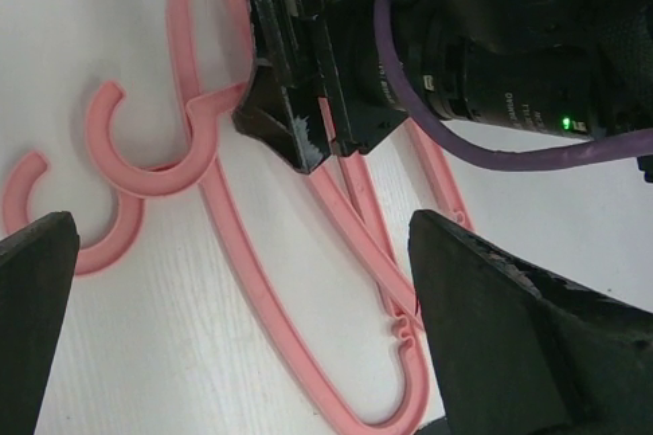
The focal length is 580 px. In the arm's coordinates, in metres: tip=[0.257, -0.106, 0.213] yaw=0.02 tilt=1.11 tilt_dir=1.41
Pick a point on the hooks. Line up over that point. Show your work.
Hooks: at (140, 175)
Going straight down, the gripper lands at: (124, 245)
Gap right in the picture: about 0.006 m
Gap up in the picture: about 0.039 m
Picture right, in the arm's axes = (cos(yaw), sin(yaw)) = (cos(0.02), sin(0.02)) = (1.000, 0.020)
Picture up, in the arm's axes = (-sin(yaw), cos(yaw)) = (-0.020, 1.000)
Move = gap right * picture right + gap up * picture up = 0.006 * (1.000, 0.020) + 0.039 * (-0.020, 1.000) = (0.005, 0.039) m
Target = tip + move = (0.257, -0.106) + (0.005, 0.039) = (0.262, -0.067) m
Distance to move = sqrt(0.005^2 + 0.039^2) = 0.039 m
Lined up before moving (within 0.02 m)? 0.039 >= 0.02, so no
